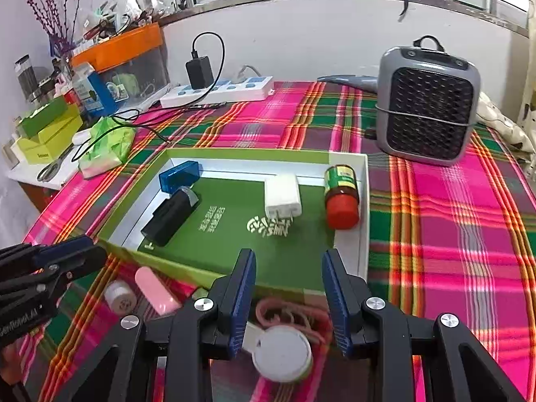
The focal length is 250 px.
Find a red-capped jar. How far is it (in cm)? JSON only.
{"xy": [342, 196], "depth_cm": 20.4}
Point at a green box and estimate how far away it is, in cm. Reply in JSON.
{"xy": [247, 156], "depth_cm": 26.8}
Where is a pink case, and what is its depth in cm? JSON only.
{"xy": [156, 291], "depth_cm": 16.4}
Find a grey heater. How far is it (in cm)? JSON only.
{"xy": [427, 108], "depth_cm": 22.1}
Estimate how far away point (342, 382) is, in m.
0.126
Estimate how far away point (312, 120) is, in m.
0.371
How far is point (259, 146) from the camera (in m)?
0.328
